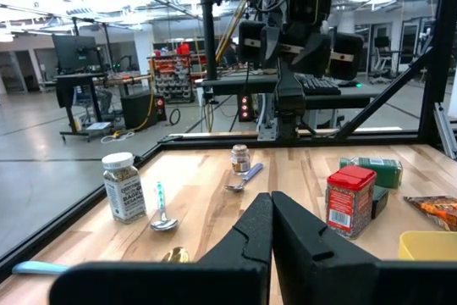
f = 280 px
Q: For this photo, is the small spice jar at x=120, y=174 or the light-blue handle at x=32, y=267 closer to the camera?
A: the light-blue handle
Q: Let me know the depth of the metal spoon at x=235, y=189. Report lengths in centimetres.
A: around 51.8 centimetres
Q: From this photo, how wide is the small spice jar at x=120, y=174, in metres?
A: around 0.053 metres
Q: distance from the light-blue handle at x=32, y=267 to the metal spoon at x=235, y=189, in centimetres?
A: around 31.6 centimetres
